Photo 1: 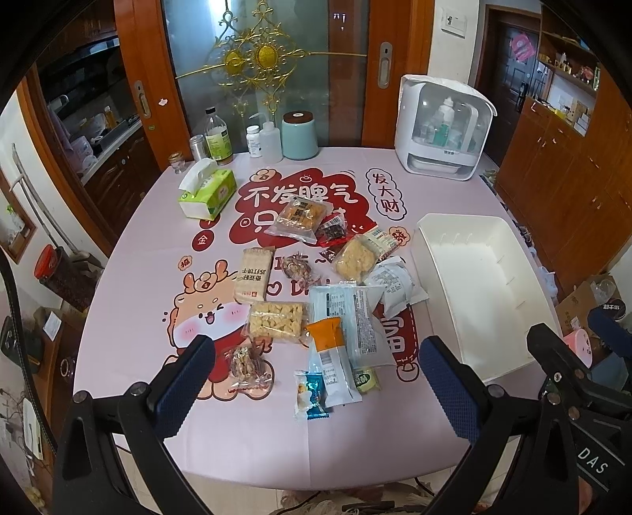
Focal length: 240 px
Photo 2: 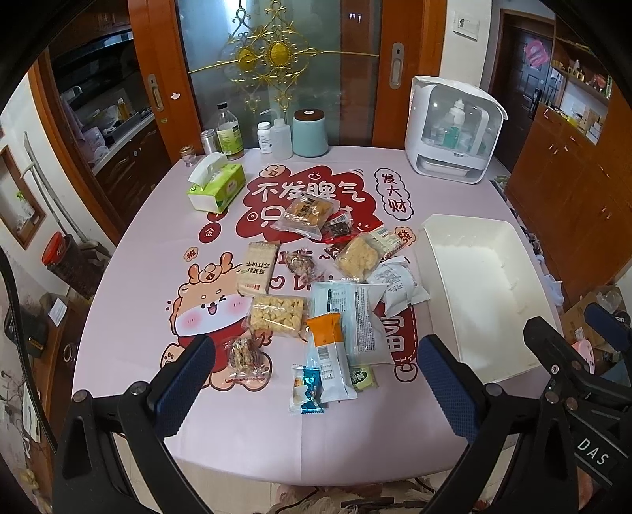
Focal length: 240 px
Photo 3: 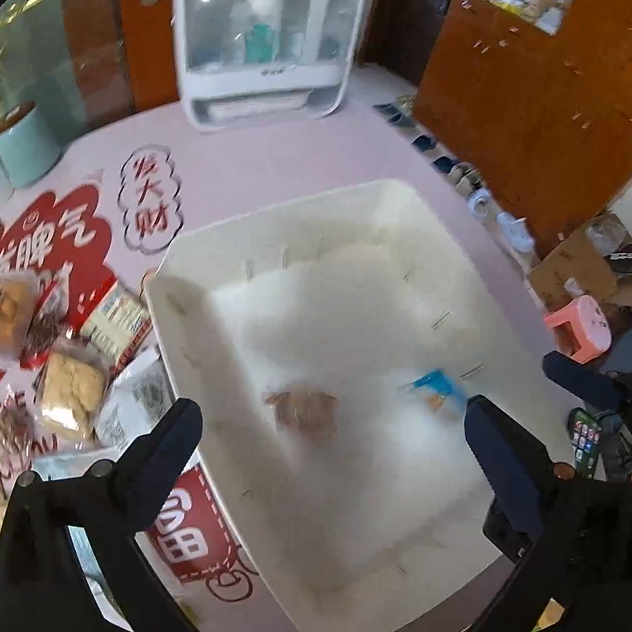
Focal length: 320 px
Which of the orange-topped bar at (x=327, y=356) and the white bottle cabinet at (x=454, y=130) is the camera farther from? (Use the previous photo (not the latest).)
It's the white bottle cabinet.
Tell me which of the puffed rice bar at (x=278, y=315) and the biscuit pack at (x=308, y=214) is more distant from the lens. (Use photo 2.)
The biscuit pack sits farther back.
